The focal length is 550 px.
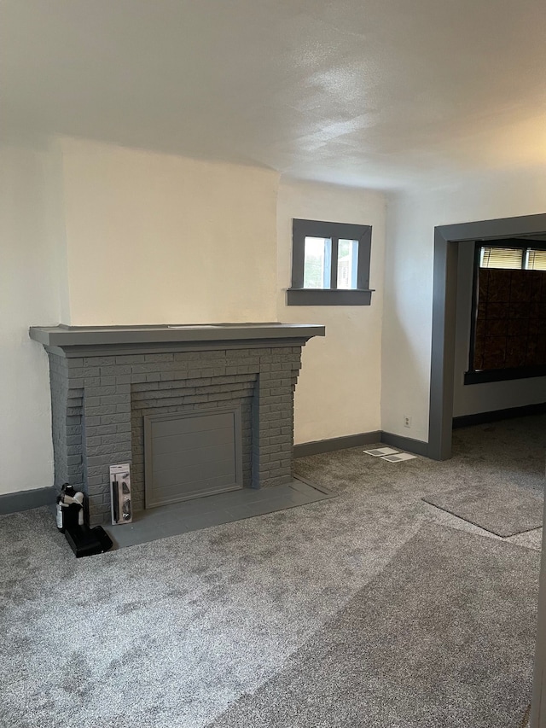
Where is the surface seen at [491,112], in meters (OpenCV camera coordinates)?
(1.13, -1.30, 2.85)

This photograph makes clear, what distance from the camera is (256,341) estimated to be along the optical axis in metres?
3.97

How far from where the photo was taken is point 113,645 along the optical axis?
230cm

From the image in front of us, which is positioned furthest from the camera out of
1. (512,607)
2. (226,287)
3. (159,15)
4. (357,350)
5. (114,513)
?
(357,350)

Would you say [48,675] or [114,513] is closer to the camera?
[48,675]

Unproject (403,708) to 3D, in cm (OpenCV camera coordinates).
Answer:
(46, 122, 195)

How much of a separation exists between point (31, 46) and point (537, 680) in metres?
2.56

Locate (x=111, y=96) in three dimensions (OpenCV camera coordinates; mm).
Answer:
(-779, -1287, 2654)

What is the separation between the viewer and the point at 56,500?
3.45m

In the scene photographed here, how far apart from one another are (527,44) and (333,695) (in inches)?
99.4

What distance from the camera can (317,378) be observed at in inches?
198

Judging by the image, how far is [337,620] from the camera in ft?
8.14

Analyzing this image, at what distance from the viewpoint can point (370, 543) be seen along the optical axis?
3.24m

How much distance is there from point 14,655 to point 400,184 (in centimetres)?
429

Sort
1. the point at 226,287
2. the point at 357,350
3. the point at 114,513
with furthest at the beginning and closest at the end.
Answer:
1. the point at 357,350
2. the point at 226,287
3. the point at 114,513

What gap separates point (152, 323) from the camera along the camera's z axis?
378 cm

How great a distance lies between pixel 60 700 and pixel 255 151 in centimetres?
315

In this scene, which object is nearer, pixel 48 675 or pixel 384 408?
pixel 48 675

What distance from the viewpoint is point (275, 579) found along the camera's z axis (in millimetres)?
2846

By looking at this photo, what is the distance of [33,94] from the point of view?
2.63 meters

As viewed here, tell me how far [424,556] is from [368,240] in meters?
3.05

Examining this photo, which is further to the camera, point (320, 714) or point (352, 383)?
point (352, 383)

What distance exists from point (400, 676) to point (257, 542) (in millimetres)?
1293
